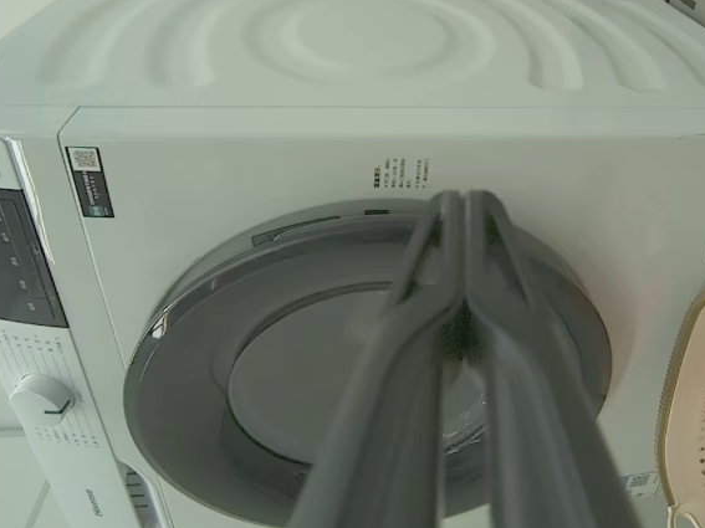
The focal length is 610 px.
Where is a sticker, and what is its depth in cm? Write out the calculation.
Pixel: (80, 153)
Opposite edges: (81, 147), (98, 216)
Size in the image = sqrt((98 - 81)**2 + (216 - 147)**2) = 71 px
Actual size ~ 5.8 cm
Depth = focal length * actual size / size in the image = 610 * 5.8 / 71 = 49.8 cm
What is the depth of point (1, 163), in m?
0.47
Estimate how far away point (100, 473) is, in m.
0.67
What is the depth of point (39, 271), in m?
0.52
